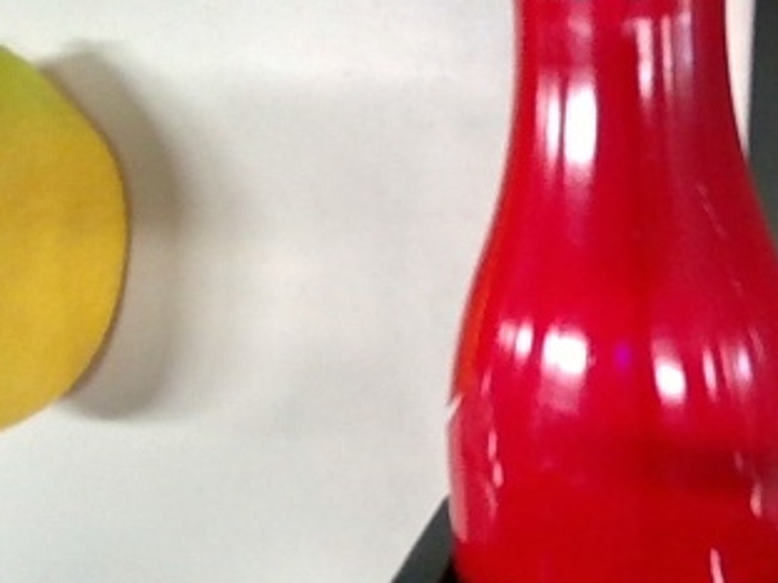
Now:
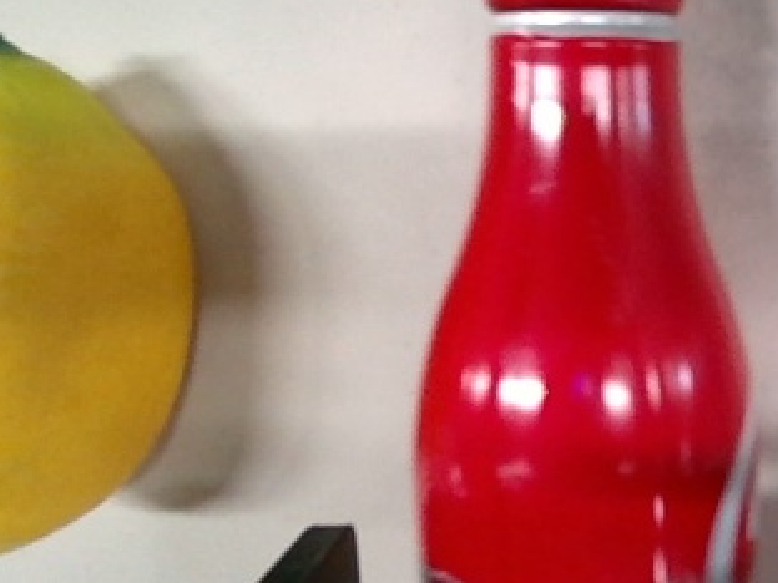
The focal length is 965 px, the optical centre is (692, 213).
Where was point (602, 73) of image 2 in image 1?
moved
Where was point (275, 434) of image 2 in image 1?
[194, 360]
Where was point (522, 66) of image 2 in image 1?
moved
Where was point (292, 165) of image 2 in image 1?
[211, 135]
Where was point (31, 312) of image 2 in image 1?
out of view
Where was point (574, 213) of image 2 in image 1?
moved
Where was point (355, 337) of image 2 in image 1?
[262, 280]
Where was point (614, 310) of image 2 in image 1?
moved
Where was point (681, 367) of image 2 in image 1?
moved
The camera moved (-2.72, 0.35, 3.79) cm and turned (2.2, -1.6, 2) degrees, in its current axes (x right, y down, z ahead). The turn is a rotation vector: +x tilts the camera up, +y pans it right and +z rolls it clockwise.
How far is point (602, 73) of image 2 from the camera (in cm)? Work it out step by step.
In image 1: it moved, so can't triangulate
Depth ≈ 12.9 cm
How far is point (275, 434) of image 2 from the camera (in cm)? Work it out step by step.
In image 1: (194, 360)
Lens distortion: small
Without the rotation = (194, 360) rotated by (-2.2, 1.6, -2) degrees = (230, 413)
Shift in x = 230 − 275 = -45 px
Pixels from centre = 230 − 692 = -462 px
Depth = (focal length × move right − pixels from centre × move ahead) / shift = (965 × (-2.72) − (-462) × 3.79) / (-45) = (-2624.8 − (-1750.98)) / (-45) = -873.82 / (-45) = 19.4 cm
